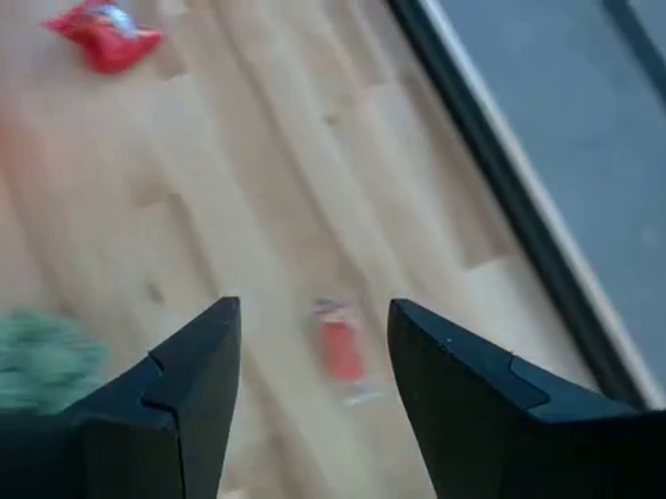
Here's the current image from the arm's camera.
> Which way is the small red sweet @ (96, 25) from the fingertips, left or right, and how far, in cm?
15.9 cm to the left
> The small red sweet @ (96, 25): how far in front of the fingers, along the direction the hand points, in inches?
11.8 in
